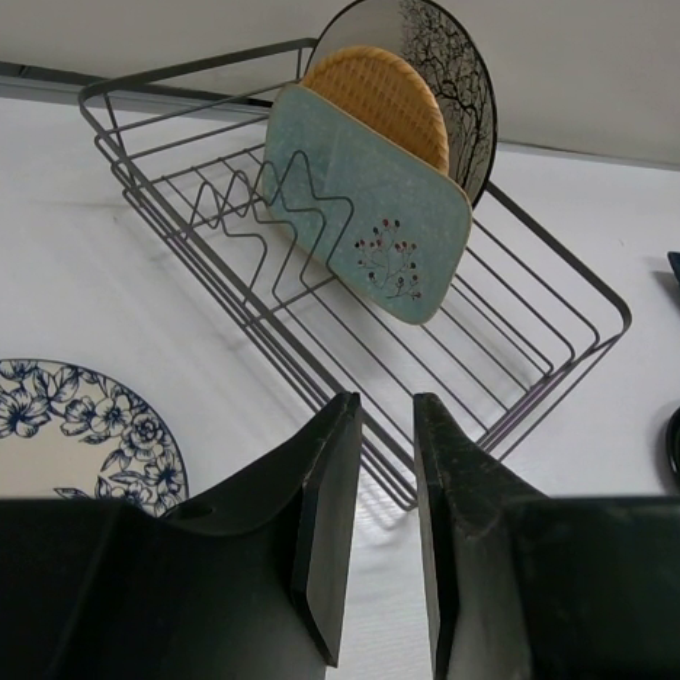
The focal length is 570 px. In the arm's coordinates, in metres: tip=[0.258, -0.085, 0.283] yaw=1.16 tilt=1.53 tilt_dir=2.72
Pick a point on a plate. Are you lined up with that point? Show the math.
Plate: pixel (39, 429)
Where the gripper would land if lowered straight down: (273, 610)
Gap right in the picture ≈ -0.168 m
Gap up in the picture ≈ 0.099 m
Picture right, in the arm's axes = (cos(yaw), sin(yaw)) = (cos(1.16), sin(1.16)) = (0.399, 0.917)
Picture up, in the arm's axes = (-sin(yaw), cos(yaw)) = (-0.917, 0.399)
Move = gap right × picture right + gap up × picture up = -0.168 × (0.399, 0.917) + 0.099 × (-0.917, 0.399) = (-0.158, -0.115) m
Goal = tip + move = (0.258, -0.085) + (-0.158, -0.115) = (0.100, -0.200) m
Length of the move = √((-0.158)² + (-0.115)²) = 0.195 m
Lined up (within 0.02 m)? 0.195 ≥ 0.02, so no
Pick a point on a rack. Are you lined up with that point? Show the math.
Rack: pixel (510, 342)
Where the gripper would land if lowered straight down: (273, 610)
Gap right in the picture ≈ 0.194 m
Gap up in the picture ≈ 0.249 m
Picture right, in the arm's axes = (cos(yaw), sin(yaw)) = (cos(1.16), sin(1.16)) = (0.399, 0.917)
Picture up, in the arm's axes = (-sin(yaw), cos(yaw)) = (-0.917, 0.399)
Move = gap right × picture right + gap up × picture up = 0.194 × (0.399, 0.917) + 0.249 × (-0.917, 0.399) = (-0.151, 0.277) m
Goal = tip + move = (0.258, -0.085) + (-0.151, 0.277) = (0.107, 0.192) m
Length of the move = √((-0.151)² + 0.277²) = 0.315 m
Lined up (within 0.02 m)? 0.315 ≥ 0.02, so no
